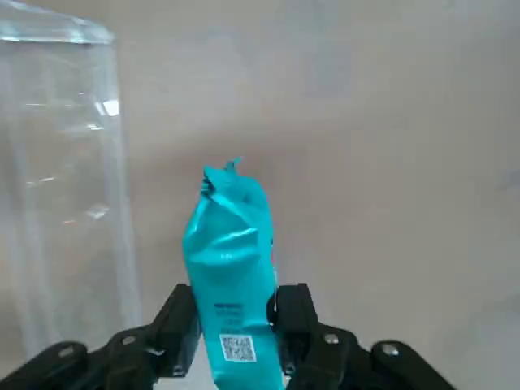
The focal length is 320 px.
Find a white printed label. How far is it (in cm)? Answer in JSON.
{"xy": [237, 345], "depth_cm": 12.6}
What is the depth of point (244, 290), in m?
0.117
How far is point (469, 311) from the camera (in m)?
0.349
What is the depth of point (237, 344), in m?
0.125
